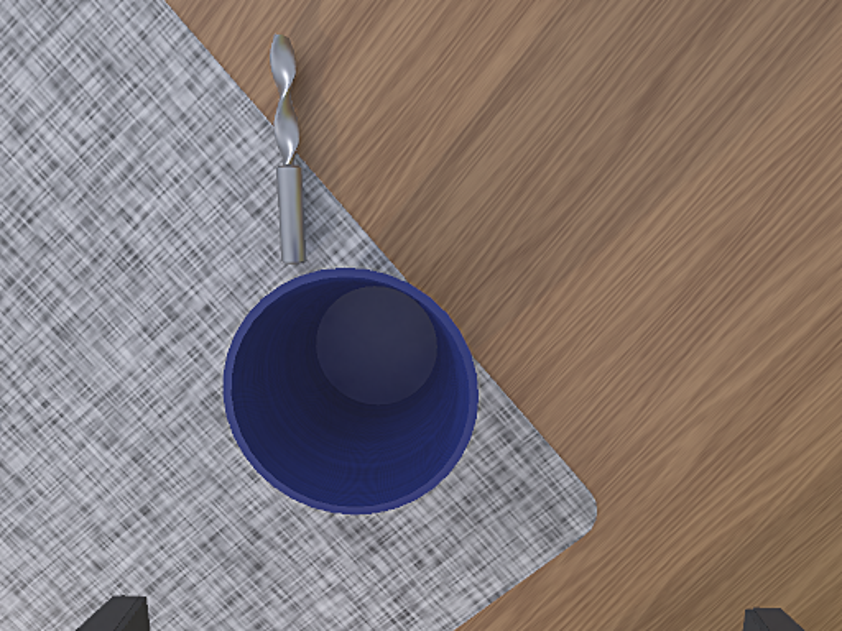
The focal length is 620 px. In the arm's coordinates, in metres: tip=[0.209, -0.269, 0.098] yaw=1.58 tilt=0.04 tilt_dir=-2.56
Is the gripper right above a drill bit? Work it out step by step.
Drill bit: pixel (288, 153)
Where the gripper would land: (449, 383)
Gap right in the image ≈ -0.069 m
Gap up in the image ≈ 0.092 m
Image right, in the arm's axes = (cos(yaw), sin(yaw)) = (cos(1.58), sin(1.58)) = (-0.009, 1.000)
Image up, in the arm's axes = (-sin(yaw), cos(yaw)) = (-1.000, -0.009)
Move = gap right × image right + gap up × image up = -0.069 × (-0.009, 1.000) + 0.092 × (-1.000, -0.009) = (-0.091, -0.070) m
Goal = tip + move = (0.209, -0.269) + (-0.091, -0.070) = (0.118, -0.339) m
Length of the move = √((-0.091)² + (-0.070)²) = 0.115 m
Lined up (within 0.02 m)? 0.115 ≥ 0.02, so no
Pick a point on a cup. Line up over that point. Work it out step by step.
Cup: pixel (351, 391)
Where the gripper would land: (449, 383)
Gap right in the image ≈ -0.046 m
Gap up in the image ≈ -0.016 m
Image right, in the arm's axes = (cos(yaw), sin(yaw)) = (cos(1.58), sin(1.58)) = (-0.009, 1.000)
Image up, in the arm's axes = (-sin(yaw), cos(yaw)) = (-1.000, -0.009)
Move = gap right × image right + gap up × image up = -0.046 × (-0.009, 1.000) + (-0.016) × (-1.000, -0.009) = (0.016, -0.046) m
Goal = tip + move = (0.209, -0.269) + (0.016, -0.046) = (0.225, -0.315) m
Length of the move = √(0.016² + (-0.046)²) = 0.049 m
Lined up to begin with (within 0.02 m)? 0.049 ≥ 0.02, so no
